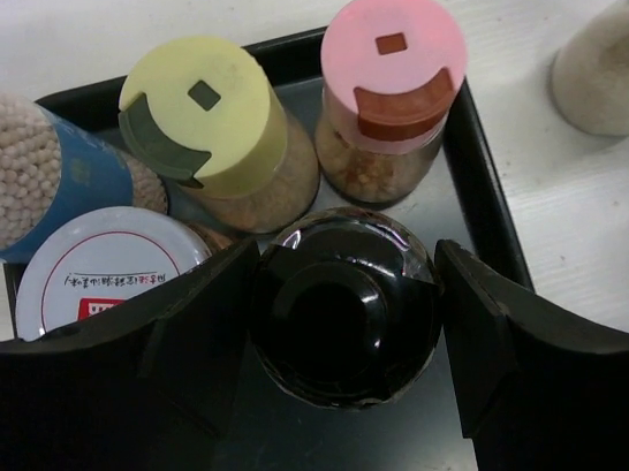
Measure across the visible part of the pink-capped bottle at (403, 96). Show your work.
Actual span ≈ 4.1 cm
Edges: (324, 92), (453, 100)
Apparent span = sqrt((453 - 324)^2 + (100 - 92)^2) = 129 px
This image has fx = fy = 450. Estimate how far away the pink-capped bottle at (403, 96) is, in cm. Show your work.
Distance = focal length * actual span / apparent span = 450 * 4.1 / 129 = 14.3 cm
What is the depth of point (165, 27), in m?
0.256
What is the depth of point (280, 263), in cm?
12.4
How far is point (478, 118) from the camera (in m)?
0.227
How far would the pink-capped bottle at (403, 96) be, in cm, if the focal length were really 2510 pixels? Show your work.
Distance = focal length * actual span / apparent span = 2510 * 4.1 / 129 = 79.8 cm
